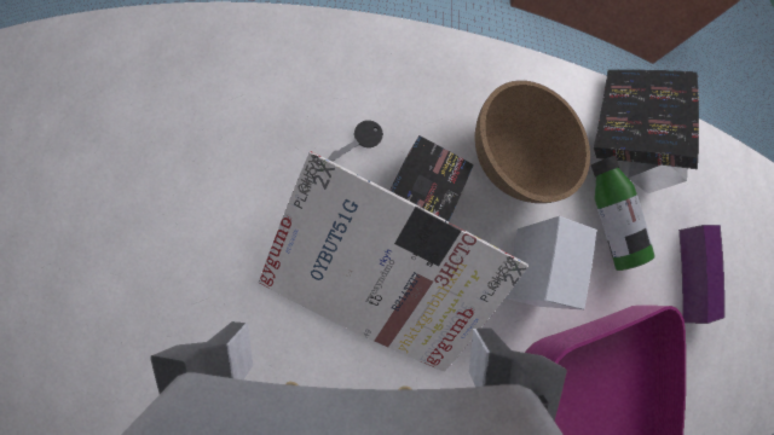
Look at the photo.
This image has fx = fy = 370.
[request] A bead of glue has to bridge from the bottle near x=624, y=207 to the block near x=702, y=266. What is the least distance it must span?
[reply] 100 mm
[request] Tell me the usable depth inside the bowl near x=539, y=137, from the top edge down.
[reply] 50 mm
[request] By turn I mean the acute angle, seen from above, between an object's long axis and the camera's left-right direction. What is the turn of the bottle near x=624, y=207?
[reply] 72°
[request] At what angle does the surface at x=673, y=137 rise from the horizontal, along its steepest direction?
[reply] 51°
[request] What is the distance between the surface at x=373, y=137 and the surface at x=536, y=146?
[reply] 166 mm
